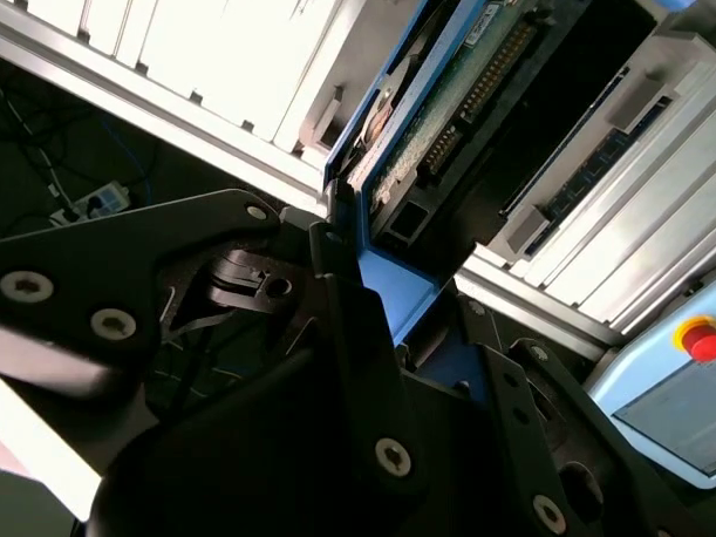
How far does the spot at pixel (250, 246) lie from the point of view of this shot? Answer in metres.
0.104
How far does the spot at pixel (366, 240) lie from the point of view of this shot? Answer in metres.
0.125
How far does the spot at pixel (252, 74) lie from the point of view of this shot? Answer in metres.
0.316
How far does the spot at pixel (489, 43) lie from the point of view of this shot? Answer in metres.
0.110
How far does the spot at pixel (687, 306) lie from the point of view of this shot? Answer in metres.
0.382
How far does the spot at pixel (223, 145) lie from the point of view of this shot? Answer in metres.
0.344
